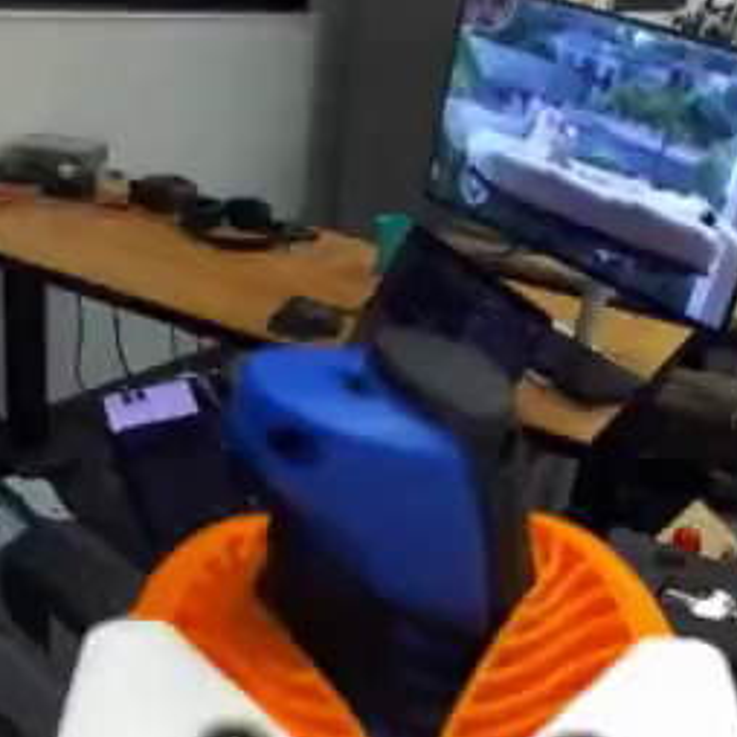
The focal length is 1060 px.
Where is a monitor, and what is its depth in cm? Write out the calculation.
Position in the image: (613, 132)
Endpoints: (575, 269), (641, 25)
Span in pixels = sqrt((641 - 575)^2 + (269 - 25)^2) = 253 px
True span ≈ 36.1 cm
Distance = focal length * true span / span in pixels = 1060 * 36.1 / 253 = 151.2 cm
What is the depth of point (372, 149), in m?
3.43
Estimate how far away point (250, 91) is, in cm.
337.4
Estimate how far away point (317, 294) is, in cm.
192.2
